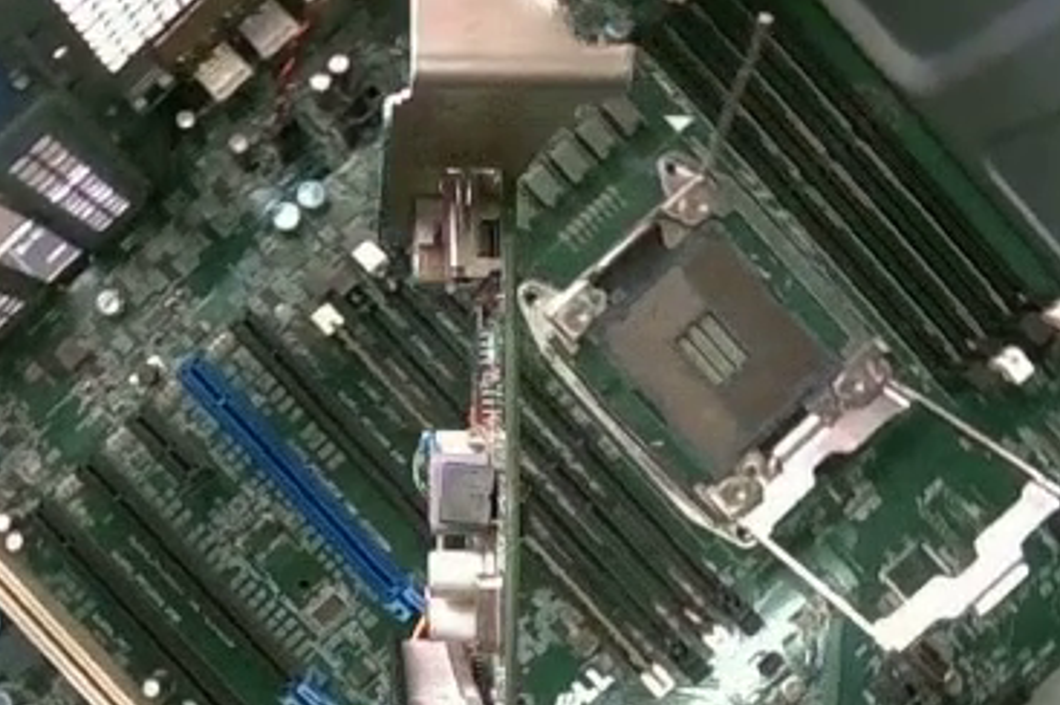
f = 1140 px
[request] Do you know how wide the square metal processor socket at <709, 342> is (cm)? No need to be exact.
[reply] 6 cm
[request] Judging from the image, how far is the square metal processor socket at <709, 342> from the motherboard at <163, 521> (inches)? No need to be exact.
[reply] 7 in
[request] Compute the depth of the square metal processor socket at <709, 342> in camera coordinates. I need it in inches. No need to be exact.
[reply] 13 in
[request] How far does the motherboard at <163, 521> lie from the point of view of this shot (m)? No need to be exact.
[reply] 0.33 m
